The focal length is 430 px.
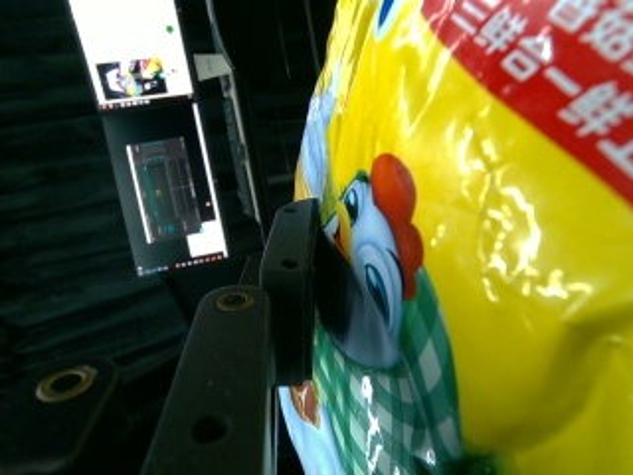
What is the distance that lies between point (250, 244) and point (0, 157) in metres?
1.495

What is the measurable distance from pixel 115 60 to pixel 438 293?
7.339ft

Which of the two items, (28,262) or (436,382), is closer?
(436,382)

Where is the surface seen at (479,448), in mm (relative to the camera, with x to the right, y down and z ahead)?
(23, 30, 60)

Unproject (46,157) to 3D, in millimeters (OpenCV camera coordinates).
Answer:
(-1508, -449, 2479)

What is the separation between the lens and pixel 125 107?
78.79 inches

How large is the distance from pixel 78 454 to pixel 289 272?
4.8 centimetres

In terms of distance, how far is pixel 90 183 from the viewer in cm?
251.5

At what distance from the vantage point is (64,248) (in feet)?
8.306

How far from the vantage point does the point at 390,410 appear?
0.079m

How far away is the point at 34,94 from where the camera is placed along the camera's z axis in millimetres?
2444

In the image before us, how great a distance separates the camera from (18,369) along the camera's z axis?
101.12 inches

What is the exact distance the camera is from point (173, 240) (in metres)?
2.098

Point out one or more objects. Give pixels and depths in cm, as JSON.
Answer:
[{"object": "bag", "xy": [535, 246], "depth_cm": 5.0}]

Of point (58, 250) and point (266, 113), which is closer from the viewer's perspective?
point (266, 113)

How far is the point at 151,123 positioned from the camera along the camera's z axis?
79.62 inches

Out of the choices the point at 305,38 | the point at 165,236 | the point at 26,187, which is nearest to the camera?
the point at 305,38

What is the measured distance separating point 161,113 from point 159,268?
2.384 feet
